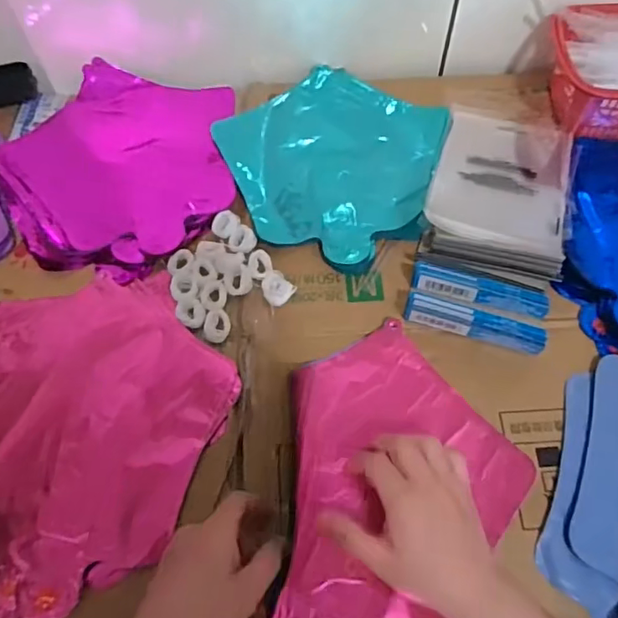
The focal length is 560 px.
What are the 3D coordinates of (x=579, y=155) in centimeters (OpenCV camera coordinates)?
(27.9, -15.8, 57.6)

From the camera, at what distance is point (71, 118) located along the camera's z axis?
63.8cm

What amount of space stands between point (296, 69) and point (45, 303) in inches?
15.00

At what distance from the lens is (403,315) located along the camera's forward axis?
0.487 meters

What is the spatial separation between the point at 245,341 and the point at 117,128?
31.0 cm

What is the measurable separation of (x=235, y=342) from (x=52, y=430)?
16.2 centimetres

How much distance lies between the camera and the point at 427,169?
0.559 meters

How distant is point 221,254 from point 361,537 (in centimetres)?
28.0

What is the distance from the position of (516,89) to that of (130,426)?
553mm

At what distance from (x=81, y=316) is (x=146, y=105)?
279 mm

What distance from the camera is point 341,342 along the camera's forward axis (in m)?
0.487

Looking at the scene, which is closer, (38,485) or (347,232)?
(38,485)

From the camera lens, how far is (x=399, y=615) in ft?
1.286

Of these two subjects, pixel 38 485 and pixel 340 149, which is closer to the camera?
pixel 38 485

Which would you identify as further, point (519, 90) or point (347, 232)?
point (519, 90)

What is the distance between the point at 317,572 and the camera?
40.9 cm

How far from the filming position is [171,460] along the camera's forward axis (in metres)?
0.436

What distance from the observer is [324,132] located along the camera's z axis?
0.586 m

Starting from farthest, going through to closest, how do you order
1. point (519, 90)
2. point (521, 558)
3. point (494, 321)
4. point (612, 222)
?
point (519, 90), point (612, 222), point (494, 321), point (521, 558)

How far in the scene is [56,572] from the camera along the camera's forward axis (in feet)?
1.310

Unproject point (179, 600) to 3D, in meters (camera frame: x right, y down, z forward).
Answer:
(-0.078, 0.176, 0.337)

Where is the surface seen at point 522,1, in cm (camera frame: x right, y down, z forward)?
(23.0, -33.1, 60.1)

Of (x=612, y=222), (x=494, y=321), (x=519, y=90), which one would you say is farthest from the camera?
(x=519, y=90)
